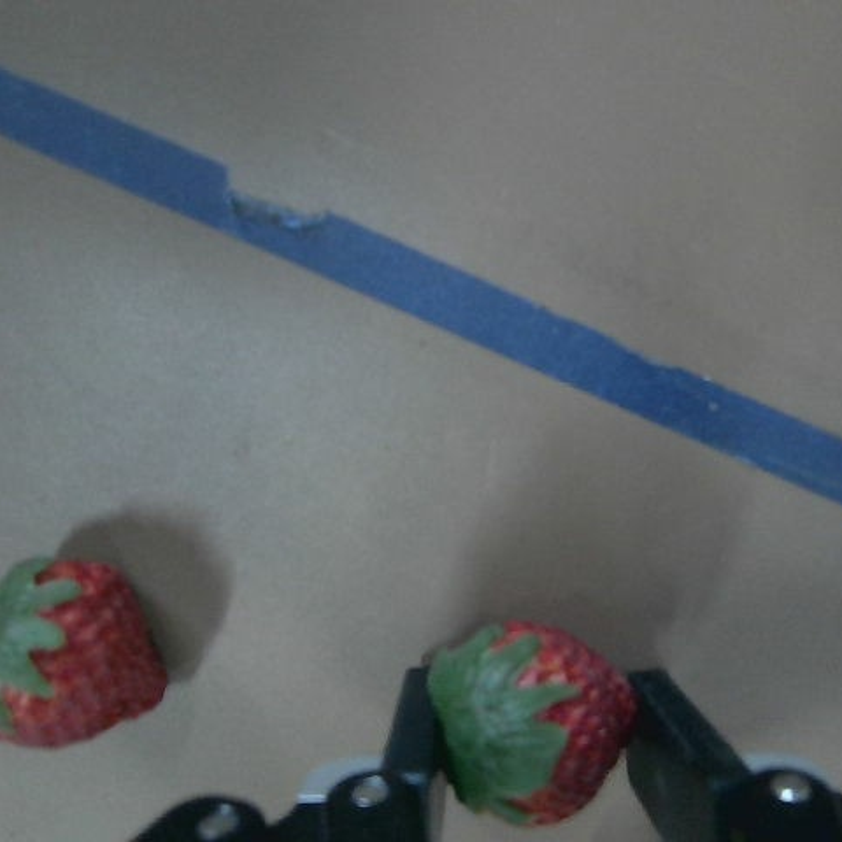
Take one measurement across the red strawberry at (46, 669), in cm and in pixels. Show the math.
Real size ≈ 3.0 cm
Endpoints: (5, 575), (78, 739)
Apparent size = sqrt((78 - 5)^2 + (739 - 575)^2) = 180 px
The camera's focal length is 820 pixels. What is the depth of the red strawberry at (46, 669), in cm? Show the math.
Depth = focal length * real size / apparent size = 820 * 3.0 / 180 = 13.7 cm
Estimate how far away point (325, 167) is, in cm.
12.3
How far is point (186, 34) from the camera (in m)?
0.118
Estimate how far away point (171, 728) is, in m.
0.164
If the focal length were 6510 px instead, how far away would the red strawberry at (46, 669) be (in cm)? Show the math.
Depth = focal length * real size / apparent size = 6510 * 3.0 / 180 = 108.5 cm
